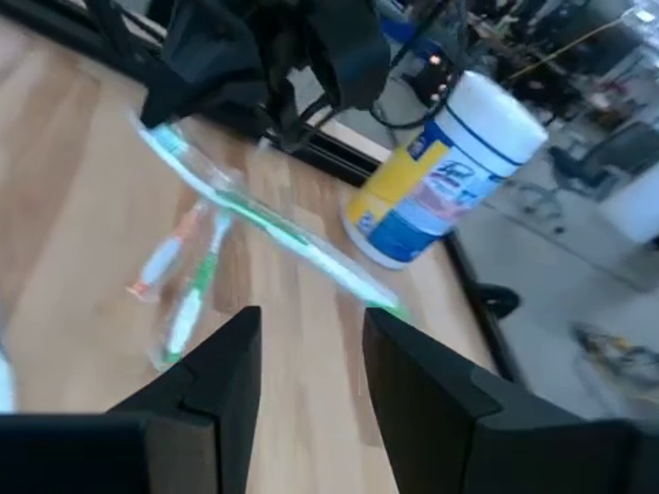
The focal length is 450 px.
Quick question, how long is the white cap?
My estimate is 10.0cm.
